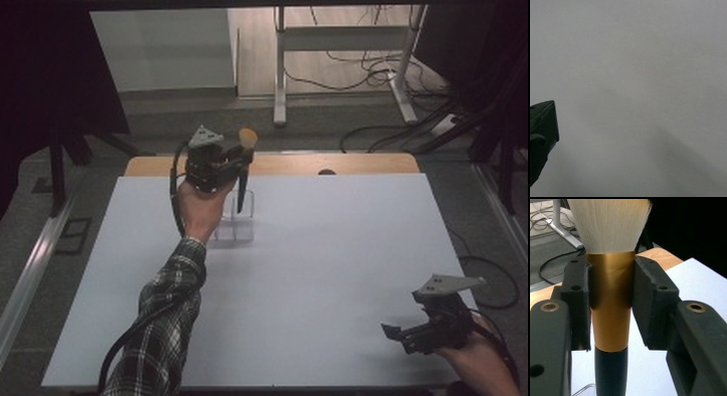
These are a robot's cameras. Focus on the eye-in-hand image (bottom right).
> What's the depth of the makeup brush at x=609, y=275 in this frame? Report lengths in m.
Around 0.10 metres.
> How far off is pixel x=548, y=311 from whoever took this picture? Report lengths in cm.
About 7 centimetres.
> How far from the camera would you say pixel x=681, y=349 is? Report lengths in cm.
Roughly 8 centimetres from the viewpoint.
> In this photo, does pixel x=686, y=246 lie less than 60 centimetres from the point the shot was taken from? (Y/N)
N
